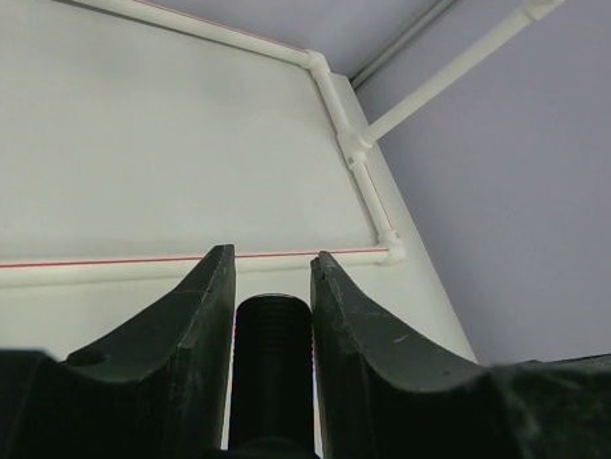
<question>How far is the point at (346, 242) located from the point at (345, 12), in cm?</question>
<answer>Approx. 41.2 centimetres</answer>
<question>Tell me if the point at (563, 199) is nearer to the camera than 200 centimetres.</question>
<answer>Yes</answer>
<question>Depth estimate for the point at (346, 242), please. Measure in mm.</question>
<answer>Approx. 777 millimetres</answer>
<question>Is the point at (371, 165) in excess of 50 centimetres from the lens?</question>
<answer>Yes</answer>
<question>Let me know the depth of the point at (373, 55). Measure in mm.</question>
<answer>Approx. 1028 millimetres</answer>
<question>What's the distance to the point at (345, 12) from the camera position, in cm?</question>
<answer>Approx. 88.8 centimetres</answer>
